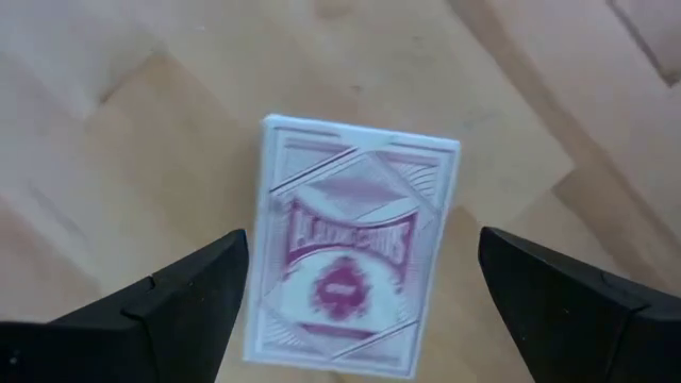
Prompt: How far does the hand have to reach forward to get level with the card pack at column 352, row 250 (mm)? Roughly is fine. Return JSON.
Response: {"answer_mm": 10}

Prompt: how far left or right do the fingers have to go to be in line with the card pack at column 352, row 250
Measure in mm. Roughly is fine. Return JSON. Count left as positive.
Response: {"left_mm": 6}

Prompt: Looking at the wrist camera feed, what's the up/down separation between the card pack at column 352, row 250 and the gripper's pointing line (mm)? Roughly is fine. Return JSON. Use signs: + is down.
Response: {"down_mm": 6}

